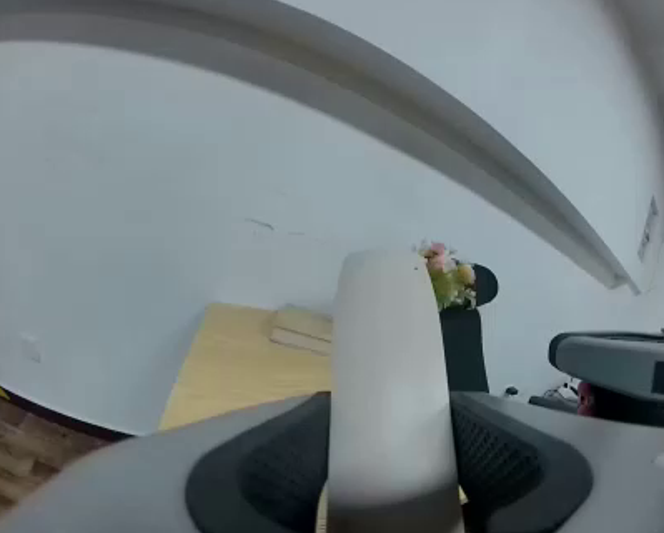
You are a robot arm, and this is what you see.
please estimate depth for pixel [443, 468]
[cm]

7 centimeters

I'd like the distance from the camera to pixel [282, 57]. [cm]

59 centimeters

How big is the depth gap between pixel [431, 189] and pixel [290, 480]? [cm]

72 centimeters

